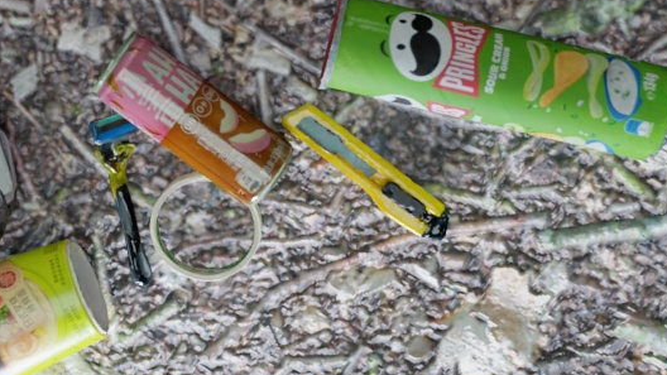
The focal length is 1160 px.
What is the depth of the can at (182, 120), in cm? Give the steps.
Edges: (112, 61), (276, 180)
Actual span across the view ≈ 14.8 cm
Span in the image = √((276 − 112)² + (180 − 61)²) = 203 px
Distance = focal length × actual span / span in the image = 1160 × 14.8 / 203 = 84.6 cm
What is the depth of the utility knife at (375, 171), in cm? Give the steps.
Edges: (287, 112), (446, 233)
Actual span across the view ≈ 14.9 cm
Span in the image = √((446 − 287)² + (233 − 112)²) = 200 px
Distance = focal length × actual span / span in the image = 1160 × 14.9 / 200 = 86.4 cm
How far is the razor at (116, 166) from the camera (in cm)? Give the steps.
Edges: (103, 117), (151, 284)
Actual span across the view ≈ 13.3 cm
Span in the image = √((151 − 103)² + (284 − 117)²) = 174 px
Distance = focal length × actual span / span in the image = 1160 × 13.3 / 174 = 88.7 cm
